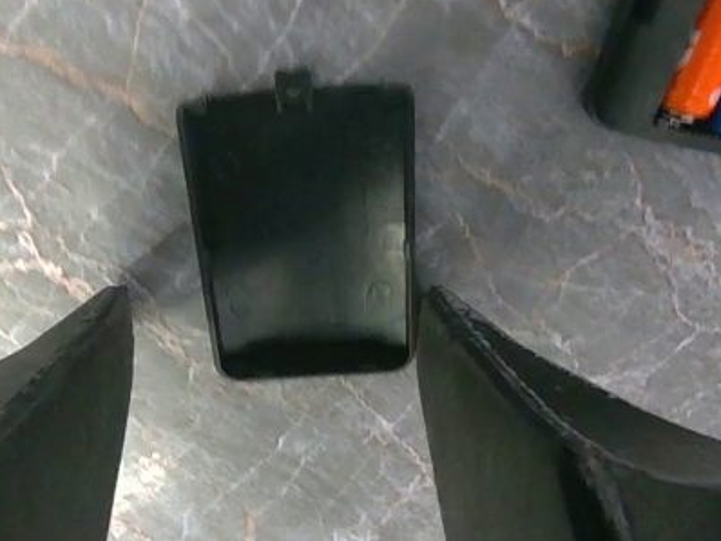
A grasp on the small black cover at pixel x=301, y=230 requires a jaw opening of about 4.0 centimeters.
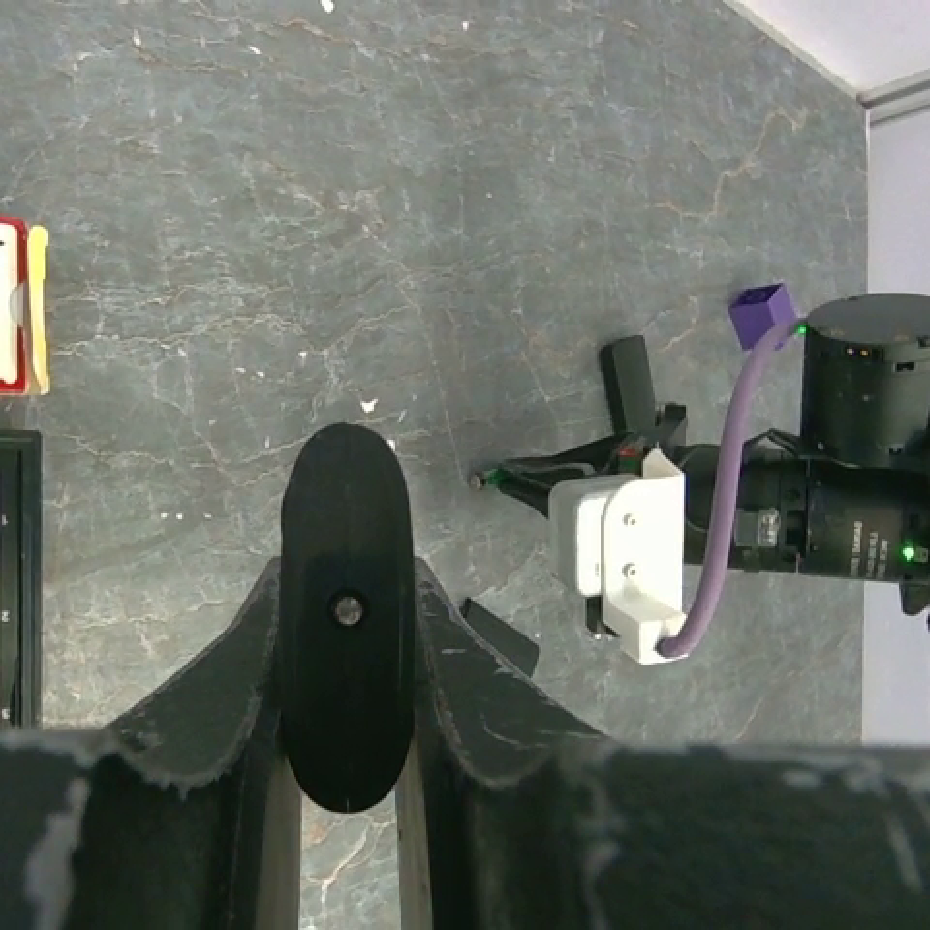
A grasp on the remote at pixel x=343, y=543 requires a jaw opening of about 1.5 centimeters.
